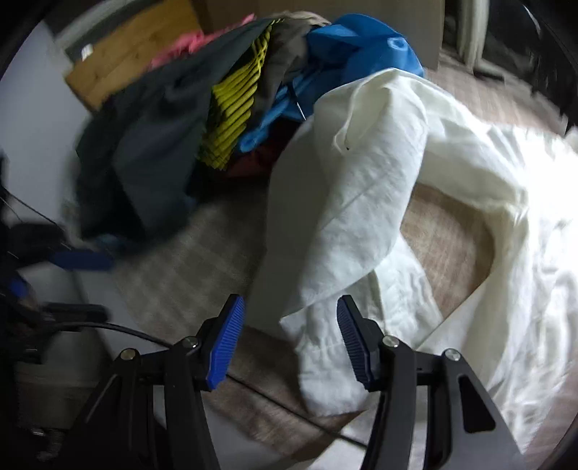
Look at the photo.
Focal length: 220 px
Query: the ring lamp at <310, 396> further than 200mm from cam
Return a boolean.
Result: I'd need a view that shows the ring lamp, and this one doesn't.
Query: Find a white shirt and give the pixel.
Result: <361, 224>
